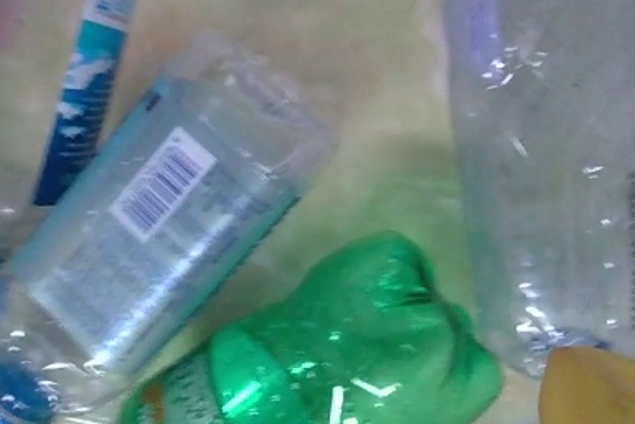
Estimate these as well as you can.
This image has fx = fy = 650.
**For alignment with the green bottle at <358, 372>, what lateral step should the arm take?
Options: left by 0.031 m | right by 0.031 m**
right by 0.031 m

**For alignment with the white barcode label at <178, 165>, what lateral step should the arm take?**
Left by 0.019 m

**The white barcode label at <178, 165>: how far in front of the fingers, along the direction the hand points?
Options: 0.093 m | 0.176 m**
0.093 m

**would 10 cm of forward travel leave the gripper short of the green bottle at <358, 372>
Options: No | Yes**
No

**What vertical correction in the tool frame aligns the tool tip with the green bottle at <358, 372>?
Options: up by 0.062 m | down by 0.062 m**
down by 0.062 m

